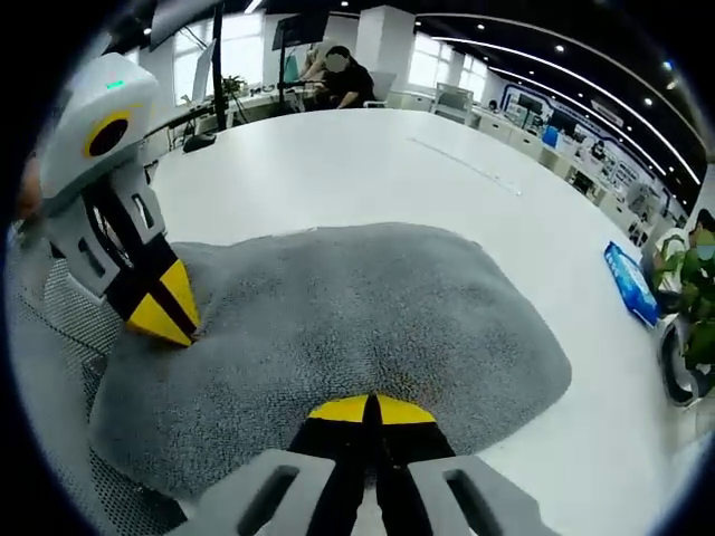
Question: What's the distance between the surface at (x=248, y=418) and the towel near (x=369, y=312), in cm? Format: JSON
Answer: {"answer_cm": 9.2}

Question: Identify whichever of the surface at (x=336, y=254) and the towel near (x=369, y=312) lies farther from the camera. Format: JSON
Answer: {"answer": "surface at (x=336, y=254)"}

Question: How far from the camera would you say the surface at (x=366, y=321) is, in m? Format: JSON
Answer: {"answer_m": 0.136}

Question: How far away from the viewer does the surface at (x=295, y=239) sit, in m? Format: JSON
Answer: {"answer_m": 0.185}

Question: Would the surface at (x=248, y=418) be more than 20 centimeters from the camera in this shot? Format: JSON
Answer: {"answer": false}

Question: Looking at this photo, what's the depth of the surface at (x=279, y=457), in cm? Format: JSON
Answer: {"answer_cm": 5.4}

